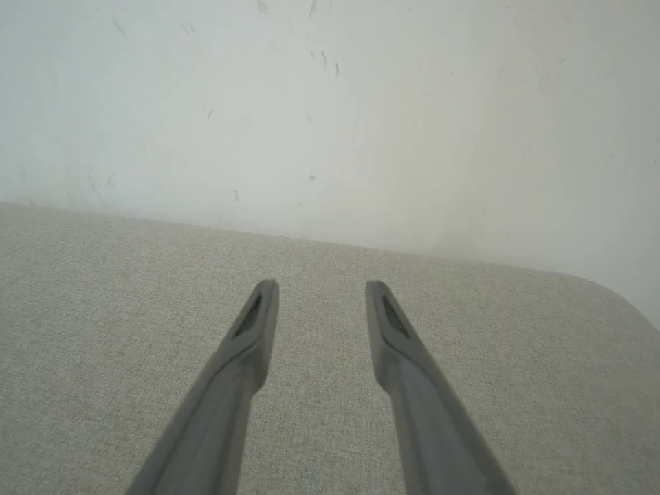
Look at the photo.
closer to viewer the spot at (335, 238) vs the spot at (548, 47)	the spot at (548, 47)
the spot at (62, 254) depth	13.9 inches
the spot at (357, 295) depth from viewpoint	13.4 inches
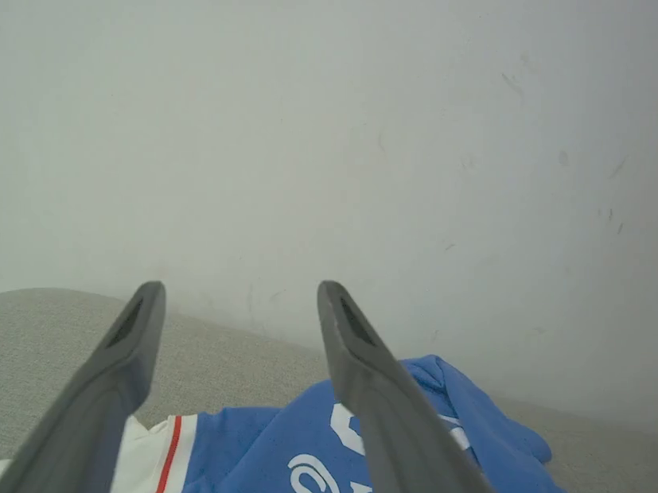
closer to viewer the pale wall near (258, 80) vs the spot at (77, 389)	the spot at (77, 389)
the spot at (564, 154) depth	19.0 inches
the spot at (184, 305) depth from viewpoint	22.1 inches
